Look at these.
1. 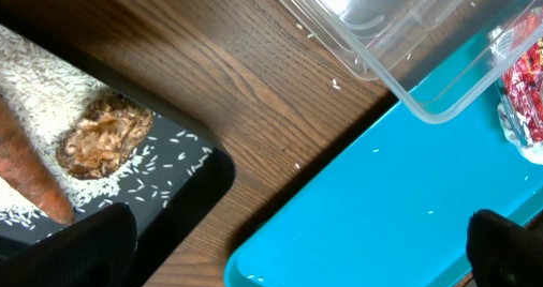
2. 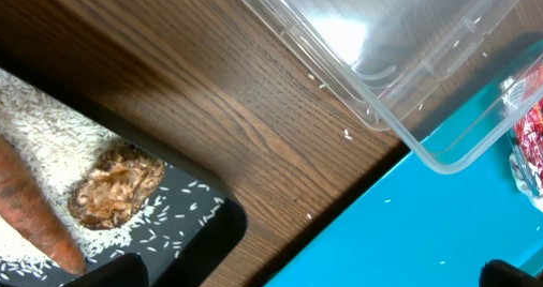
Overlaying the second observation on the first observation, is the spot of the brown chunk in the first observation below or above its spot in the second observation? above
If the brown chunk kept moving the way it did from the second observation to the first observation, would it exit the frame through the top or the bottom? the top
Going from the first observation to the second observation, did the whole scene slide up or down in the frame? down
